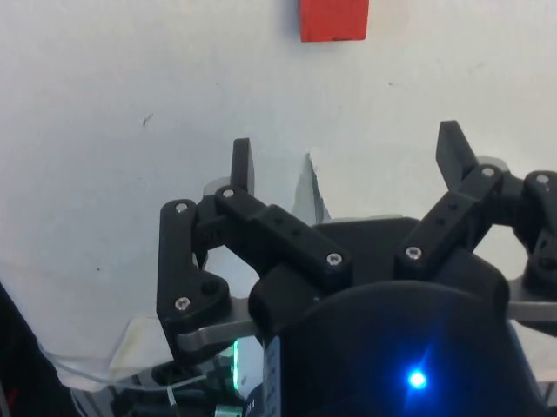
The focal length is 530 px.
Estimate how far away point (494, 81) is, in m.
0.47
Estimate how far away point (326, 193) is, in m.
0.55
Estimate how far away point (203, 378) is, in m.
0.74
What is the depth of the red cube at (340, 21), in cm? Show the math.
Real size ≈ 5.0 cm
Edge pixels: (299, 21), (367, 21)
Apparent size = 367 - 299 = 68 px
Depth = focal length * real size / apparent size = 530 * 5.0 / 68 = 39.0 cm
